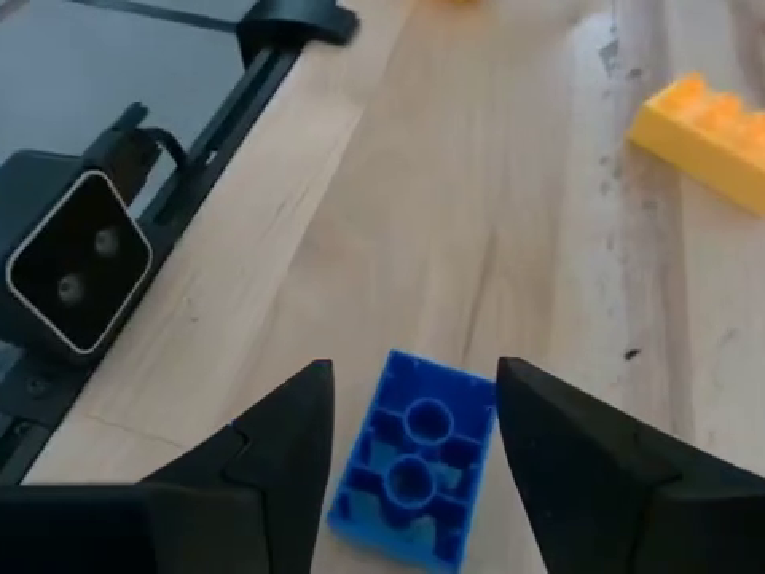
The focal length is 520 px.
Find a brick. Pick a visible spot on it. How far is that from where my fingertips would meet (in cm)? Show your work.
Where the fingertips would meet: pixel (415, 377), depth ≈ 10.9 cm
Brick: pixel (413, 459), depth ≈ 12.7 cm
Ahead = object depth - fingertip depth = 12.7 - 10.9 = 1.8 cm
Right of the fingertips ≈ 0.1 cm
Down from the fingertips ≈ 2.4 cm
Total distance = √(ahead² + right² + down²) = √(1.8² + 0.1² + 2.4²) = 3.0 cm
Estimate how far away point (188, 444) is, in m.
0.150
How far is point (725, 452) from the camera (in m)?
0.152
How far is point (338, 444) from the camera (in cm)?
15.2
